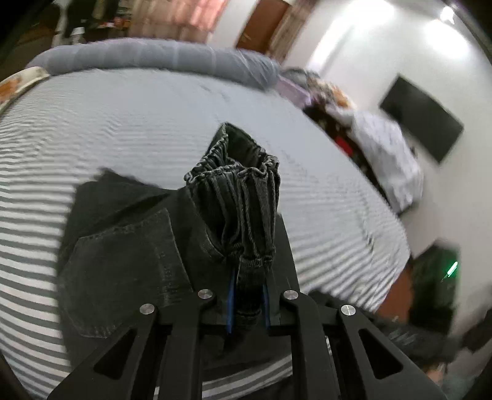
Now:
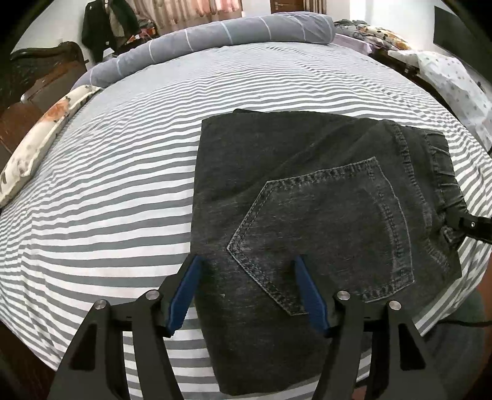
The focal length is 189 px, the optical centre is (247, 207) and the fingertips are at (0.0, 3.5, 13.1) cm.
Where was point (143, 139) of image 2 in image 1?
[50, 176]
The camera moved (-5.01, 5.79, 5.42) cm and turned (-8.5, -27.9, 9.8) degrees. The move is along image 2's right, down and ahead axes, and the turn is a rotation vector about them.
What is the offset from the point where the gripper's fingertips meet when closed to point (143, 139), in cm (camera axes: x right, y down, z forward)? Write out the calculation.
Same point in image 1: (50, 176)
Lens distortion: too large to triangulate
Depth by eye: about 22.5 cm
Right of the camera: about -14.5 cm
Down from the camera: about -9.6 cm
Offset = (right, down, depth) - fingertips = (-14.5, -9.6, 22.5) - (0.0, 3.5, 13.1) = (-14.5, -13.1, 9.4) cm
Is that point where the fingertips would close? no
